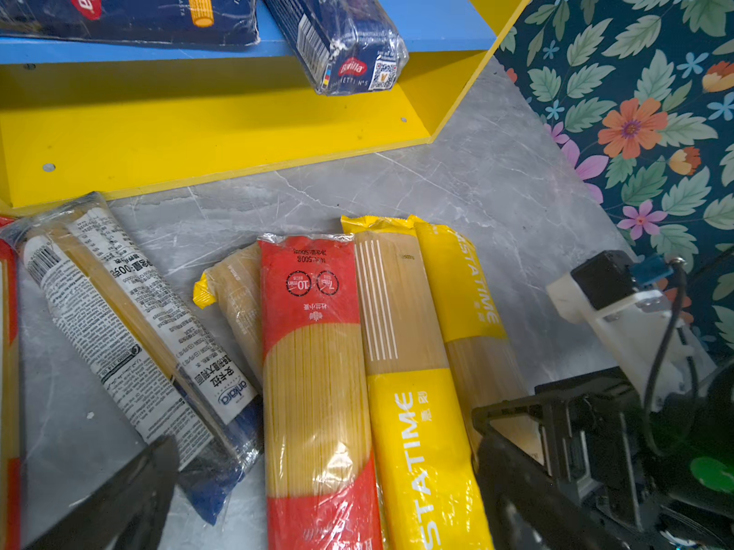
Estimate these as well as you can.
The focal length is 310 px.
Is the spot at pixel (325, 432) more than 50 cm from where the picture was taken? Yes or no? no
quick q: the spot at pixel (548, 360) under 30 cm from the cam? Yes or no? no
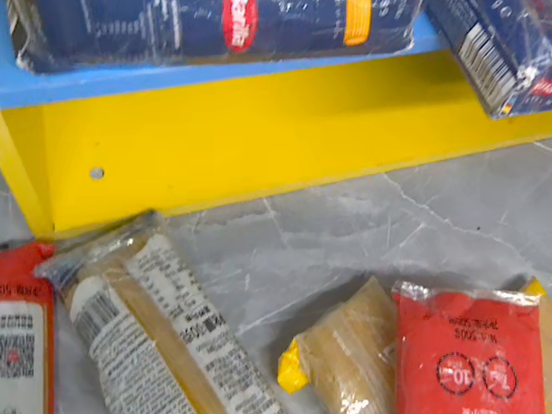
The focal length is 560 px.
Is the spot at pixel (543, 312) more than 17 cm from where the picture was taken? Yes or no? yes
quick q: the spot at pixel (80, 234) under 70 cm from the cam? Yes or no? yes
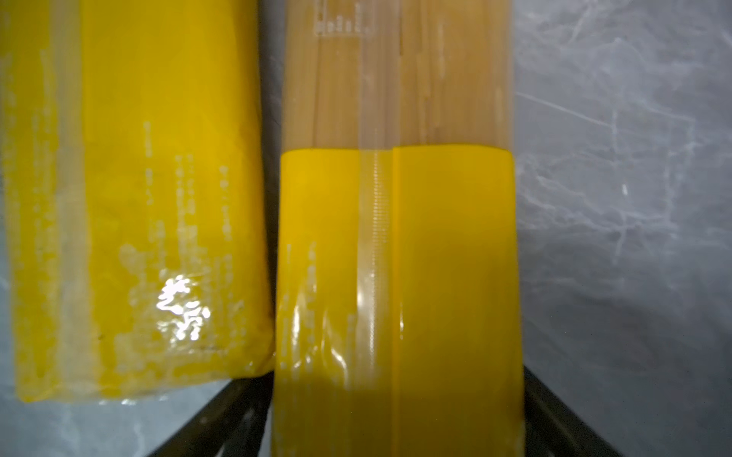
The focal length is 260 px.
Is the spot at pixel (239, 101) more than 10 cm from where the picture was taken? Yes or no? no
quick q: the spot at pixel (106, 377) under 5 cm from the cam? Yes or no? no
